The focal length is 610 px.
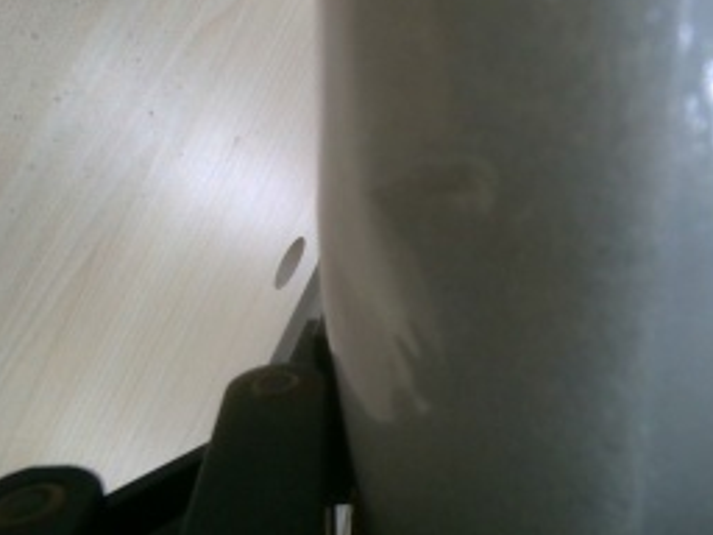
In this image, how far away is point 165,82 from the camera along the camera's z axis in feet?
0.86

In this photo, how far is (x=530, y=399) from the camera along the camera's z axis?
57mm

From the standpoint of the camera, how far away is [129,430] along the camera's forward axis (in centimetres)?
38.8

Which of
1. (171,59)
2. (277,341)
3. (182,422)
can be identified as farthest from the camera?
(277,341)

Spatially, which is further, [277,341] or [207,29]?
[277,341]

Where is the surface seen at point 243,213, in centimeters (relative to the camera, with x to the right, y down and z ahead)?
(-7.0, -3.5, 39.8)

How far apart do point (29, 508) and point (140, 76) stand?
0.694 ft

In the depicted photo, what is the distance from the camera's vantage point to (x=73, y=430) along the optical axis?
32.8 centimetres

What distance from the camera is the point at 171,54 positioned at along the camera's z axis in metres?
0.26

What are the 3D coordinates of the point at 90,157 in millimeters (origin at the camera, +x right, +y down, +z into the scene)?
(-99, -42, 241)

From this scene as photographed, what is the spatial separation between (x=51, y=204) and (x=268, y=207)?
0.21m

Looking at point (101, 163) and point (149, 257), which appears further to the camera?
point (149, 257)

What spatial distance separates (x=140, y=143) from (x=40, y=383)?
112 mm

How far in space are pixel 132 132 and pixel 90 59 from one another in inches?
1.67

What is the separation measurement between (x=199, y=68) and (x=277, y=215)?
0.19 m

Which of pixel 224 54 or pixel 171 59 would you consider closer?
pixel 171 59

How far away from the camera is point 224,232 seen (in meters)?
0.39

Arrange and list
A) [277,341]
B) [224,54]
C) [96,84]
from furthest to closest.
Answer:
[277,341] > [224,54] > [96,84]

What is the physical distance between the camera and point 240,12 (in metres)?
0.29

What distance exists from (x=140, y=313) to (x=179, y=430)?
0.542 feet

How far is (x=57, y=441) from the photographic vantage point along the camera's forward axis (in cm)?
31.9

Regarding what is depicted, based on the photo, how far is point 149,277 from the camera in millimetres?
325

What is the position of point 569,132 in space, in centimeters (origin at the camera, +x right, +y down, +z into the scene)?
(1.9, -1.2, 5.1)
